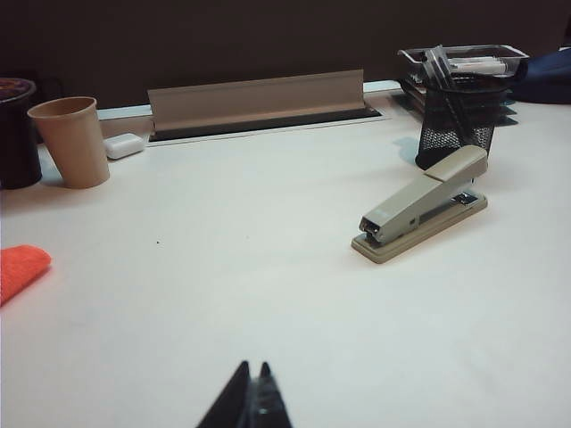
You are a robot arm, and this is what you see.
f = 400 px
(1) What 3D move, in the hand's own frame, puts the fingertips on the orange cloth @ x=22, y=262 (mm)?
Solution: 225 millimeters to the left, then 126 millimeters down, then 219 millimeters forward
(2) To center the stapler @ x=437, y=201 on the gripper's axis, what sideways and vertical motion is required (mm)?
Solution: 138 millimeters to the right, then 88 millimeters down
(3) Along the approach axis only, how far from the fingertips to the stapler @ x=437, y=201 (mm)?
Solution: 264 millimeters
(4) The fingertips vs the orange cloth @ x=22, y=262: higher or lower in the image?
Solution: Lower
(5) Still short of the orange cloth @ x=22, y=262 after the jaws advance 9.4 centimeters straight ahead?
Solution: Yes
